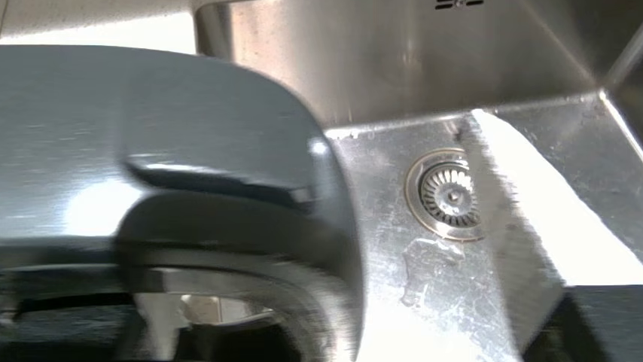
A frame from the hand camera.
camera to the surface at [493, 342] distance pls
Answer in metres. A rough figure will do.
~0.50 m
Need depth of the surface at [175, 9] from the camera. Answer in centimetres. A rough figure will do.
~40 cm
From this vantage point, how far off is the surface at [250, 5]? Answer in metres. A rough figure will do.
~0.42 m
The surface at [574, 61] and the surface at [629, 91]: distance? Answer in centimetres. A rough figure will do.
~9 cm
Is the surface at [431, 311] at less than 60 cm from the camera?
Yes
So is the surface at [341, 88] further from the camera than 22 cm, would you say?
Yes
